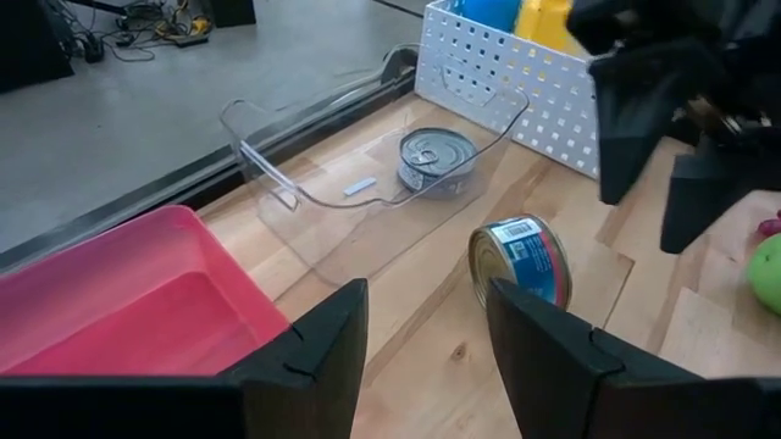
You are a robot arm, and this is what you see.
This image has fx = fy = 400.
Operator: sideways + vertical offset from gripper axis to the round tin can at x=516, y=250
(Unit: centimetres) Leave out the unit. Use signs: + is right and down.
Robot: [7.5, 5.7]
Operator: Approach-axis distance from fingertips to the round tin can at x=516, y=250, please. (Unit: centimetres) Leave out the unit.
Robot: 15.7
